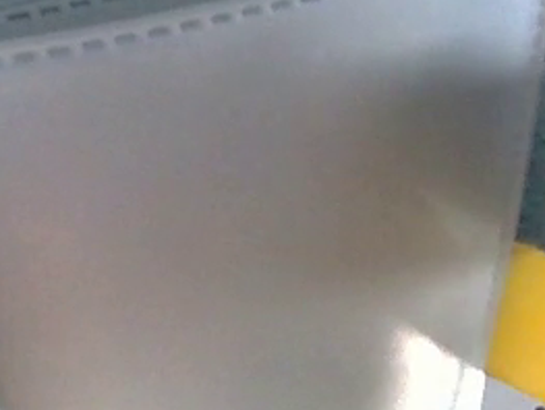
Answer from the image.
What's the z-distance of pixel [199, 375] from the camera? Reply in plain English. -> The distance between the lens and pixel [199, 375] is 9.7 centimetres.
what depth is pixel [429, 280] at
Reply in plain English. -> The camera depth at pixel [429, 280] is 10.0 centimetres.
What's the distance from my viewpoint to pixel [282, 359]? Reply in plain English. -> Pixel [282, 359] sits 9.8 centimetres from the camera.
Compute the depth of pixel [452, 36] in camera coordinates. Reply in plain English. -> In camera coordinates, pixel [452, 36] has a depth of 8.3 centimetres.
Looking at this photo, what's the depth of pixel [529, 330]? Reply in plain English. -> The estimated depth of pixel [529, 330] from the camera is 10.8 centimetres.
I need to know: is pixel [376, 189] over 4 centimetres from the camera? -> Yep.
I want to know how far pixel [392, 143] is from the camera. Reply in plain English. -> The distance between the camera and pixel [392, 143] comes out to 8.7 centimetres.
